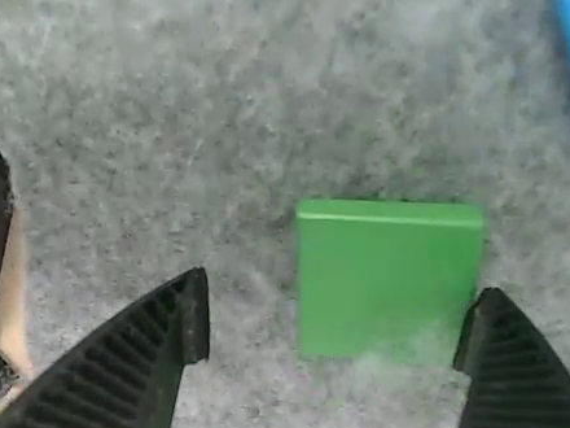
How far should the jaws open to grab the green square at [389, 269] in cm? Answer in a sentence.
Measured across, the green square at [389, 269] comes to 3.4 cm.
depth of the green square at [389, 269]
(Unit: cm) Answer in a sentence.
The camera is separated from the green square at [389, 269] by 11.7 cm.
